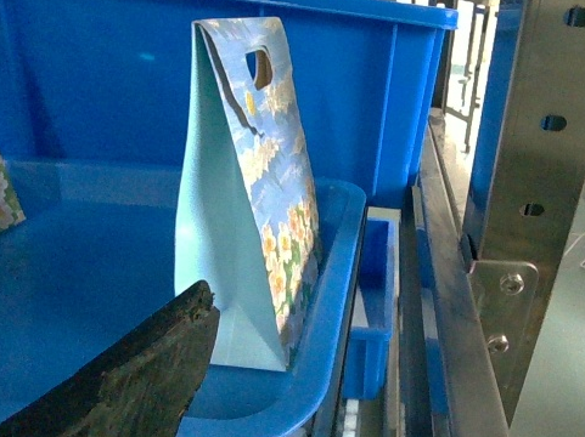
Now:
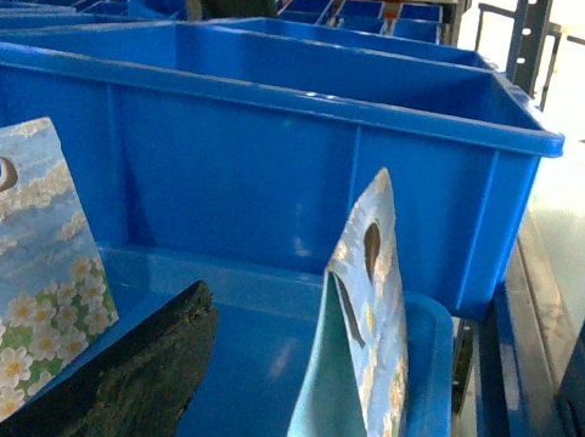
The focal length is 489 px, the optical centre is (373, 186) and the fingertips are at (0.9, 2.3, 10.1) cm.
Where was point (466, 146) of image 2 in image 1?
[366, 24]
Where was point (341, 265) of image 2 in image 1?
[210, 27]
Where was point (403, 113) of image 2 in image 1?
out of view
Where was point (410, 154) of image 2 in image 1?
[315, 37]
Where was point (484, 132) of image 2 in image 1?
[381, 7]
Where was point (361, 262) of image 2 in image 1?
[239, 51]
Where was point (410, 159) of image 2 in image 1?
[315, 42]
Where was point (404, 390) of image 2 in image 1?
[312, 237]
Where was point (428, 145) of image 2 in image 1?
[331, 28]
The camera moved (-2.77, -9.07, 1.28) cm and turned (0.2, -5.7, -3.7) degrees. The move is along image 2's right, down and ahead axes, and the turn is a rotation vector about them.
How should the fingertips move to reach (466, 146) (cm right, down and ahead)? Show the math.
Same point in image 1: (366, 24)
Lens distortion: small
With the camera's turn undone = (366, 24) rotated by (-0.2, 5.7, 3.7) degrees = (425, 27)
Shift in y = 27 − 146 = -119 px
Pixels from centre = 27 − 186 = -159 px
Depth = (focal length × move down − pixels from centre × move ahead) ÷ shift = (489 × (-9.07) − (-159) × 1.28) ÷ (-119) = (-4435.23 − (-203.52)) ÷ (-119) = -4231.71 ÷ (-119) = 35.6 cm
Right of the camera = (x − centre x) × depth ÷ focal length = (466 − 373) × 35.6 ÷ 489 = 6.8 cm
Down from the camera = (y − centre y) × depth ÷ focal length = (146 − 186) × 35.6 ÷ 489 = -2.9 cm
From the fingertips = (right, down, depth) − fingertips = (6.8, -2.9, 35.6) − (0.9, 2.3, 10.1) = (5.9, -5.2, 25.5) cm
Between the fingers? no
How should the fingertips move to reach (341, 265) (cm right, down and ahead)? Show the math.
Same point in image 1: (210, 27)
Lens distortion: small
With the camera's turn undone = (210, 27) rotated by (-0.2, 5.7, 3.7) degrees = (273, 25)
Shift in y = 25 − 265 = -240 px
Pixels from centre = 25 − 186 = -161 px
Depth = (focal length × move down − pixels from centre × move ahead) ÷ shift = (489 × (-9.07) − (-161) × 1.28) ÷ (-240) = (-4435.23 − (-206.08)) ÷ (-240) = -4229.15 ÷ (-240) = 17.6 cm
Right of the camera = (x − centre x) × depth ÷ focal length = (341 − 373) × 17.6 ÷ 489 = -1.2 cm
Down from the camera = (y − centre y) × depth ÷ focal length = (265 − 186) × 17.6 ÷ 489 = 2.8 cm
From the fingertips = (right, down, depth) − fingertips = (-1.2, 2.8, 17.6) − (0.9, 2.3, 10.1) = (-2.1, 0.5, 7.5) cm
Between the fingers? no
